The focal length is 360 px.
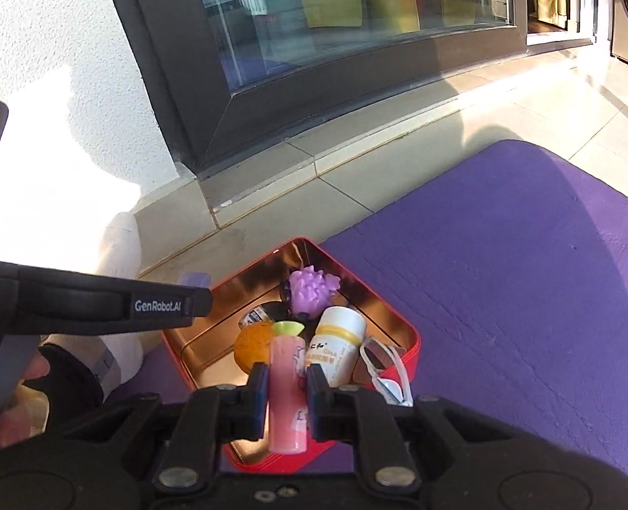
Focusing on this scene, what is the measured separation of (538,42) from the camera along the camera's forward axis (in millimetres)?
1052

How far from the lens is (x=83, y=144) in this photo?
389 mm

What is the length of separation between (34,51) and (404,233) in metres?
0.52

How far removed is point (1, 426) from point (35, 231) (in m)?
0.41

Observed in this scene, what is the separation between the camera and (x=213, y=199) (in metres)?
0.56

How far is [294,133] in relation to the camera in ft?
2.19

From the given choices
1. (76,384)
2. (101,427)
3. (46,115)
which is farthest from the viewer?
(46,115)

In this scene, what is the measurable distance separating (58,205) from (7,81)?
0.618 feet

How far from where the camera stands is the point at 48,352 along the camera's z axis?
28.6 cm

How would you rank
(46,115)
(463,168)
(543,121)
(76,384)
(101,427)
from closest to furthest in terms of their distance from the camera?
1. (101,427)
2. (76,384)
3. (46,115)
4. (463,168)
5. (543,121)

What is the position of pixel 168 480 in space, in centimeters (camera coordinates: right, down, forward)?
(-2.4, 3.8, 5.0)

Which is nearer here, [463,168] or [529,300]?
[529,300]

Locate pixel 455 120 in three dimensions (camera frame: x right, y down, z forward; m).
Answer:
(0.312, -0.298, 0.731)

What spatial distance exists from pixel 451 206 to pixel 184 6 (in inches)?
19.13

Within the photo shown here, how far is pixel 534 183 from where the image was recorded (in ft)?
1.69

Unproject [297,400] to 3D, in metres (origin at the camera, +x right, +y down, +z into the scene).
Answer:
(-0.006, 0.054, 0.130)

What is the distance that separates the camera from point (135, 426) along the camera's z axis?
69 mm

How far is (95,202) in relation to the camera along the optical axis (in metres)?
0.44

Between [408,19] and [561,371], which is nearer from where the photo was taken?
[561,371]

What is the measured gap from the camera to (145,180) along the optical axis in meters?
0.47

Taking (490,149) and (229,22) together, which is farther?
(490,149)

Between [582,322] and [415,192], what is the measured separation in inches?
11.85

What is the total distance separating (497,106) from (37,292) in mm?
958
